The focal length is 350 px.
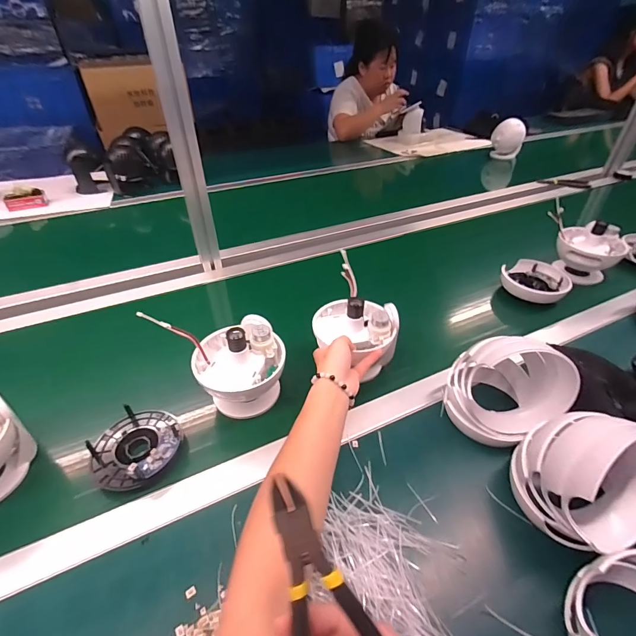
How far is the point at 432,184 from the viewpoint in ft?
5.711

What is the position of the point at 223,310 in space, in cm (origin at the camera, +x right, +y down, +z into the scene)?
(-22.2, -1.8, 83.5)

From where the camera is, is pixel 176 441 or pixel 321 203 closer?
pixel 176 441

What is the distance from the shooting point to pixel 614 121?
206.0cm

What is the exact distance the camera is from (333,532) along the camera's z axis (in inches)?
14.23

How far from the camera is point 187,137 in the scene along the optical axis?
1.994 feet

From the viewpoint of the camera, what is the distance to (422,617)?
0.311 m

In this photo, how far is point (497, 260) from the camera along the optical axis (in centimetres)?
89.3

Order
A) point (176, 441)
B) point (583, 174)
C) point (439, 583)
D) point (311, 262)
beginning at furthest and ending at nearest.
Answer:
point (583, 174) → point (311, 262) → point (176, 441) → point (439, 583)

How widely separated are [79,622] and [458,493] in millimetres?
382

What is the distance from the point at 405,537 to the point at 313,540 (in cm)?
22.6

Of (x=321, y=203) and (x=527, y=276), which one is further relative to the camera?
(x=321, y=203)

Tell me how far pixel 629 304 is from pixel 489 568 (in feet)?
1.827

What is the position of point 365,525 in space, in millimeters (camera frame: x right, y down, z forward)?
(50, 216, 367)

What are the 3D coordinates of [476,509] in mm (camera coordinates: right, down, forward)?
(173, 209, 386)

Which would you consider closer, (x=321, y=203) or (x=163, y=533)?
(x=163, y=533)

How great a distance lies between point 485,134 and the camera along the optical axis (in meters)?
1.699

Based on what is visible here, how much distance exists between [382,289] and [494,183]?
0.898 m

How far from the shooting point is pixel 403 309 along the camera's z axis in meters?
0.951

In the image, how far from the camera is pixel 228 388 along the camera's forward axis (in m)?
0.427

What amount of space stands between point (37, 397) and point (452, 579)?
865mm

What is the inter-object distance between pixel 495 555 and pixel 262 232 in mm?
1884

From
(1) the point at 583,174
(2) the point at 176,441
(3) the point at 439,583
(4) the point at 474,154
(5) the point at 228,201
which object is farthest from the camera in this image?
(5) the point at 228,201
